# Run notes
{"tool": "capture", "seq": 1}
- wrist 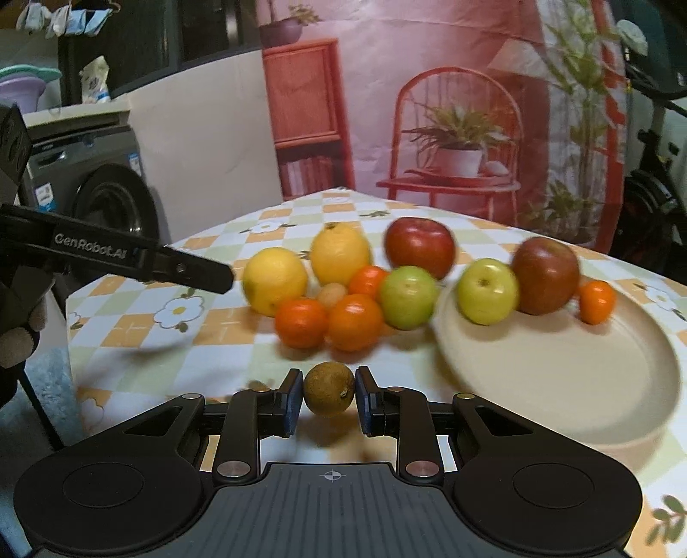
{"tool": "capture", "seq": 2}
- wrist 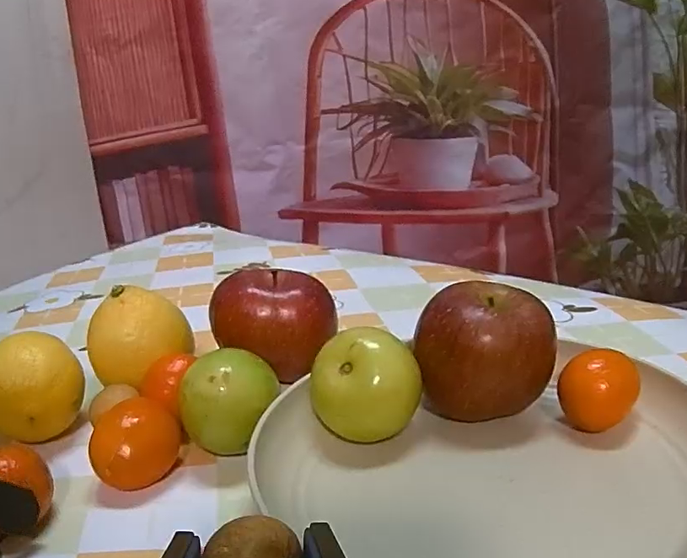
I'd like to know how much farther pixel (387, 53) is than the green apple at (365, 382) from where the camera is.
0.672m
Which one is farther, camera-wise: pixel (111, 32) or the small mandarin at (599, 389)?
pixel (111, 32)
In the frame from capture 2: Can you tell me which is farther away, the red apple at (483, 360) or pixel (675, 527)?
the red apple at (483, 360)
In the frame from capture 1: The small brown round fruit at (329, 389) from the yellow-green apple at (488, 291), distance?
0.136m
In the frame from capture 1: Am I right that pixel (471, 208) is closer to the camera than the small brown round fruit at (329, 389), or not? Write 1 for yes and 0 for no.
0
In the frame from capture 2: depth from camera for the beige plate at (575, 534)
0.200m
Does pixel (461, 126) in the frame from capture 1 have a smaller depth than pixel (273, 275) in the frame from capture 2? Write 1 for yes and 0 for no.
0
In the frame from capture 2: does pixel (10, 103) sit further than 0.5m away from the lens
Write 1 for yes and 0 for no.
1
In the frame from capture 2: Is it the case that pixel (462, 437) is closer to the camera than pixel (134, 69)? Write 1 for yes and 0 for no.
1
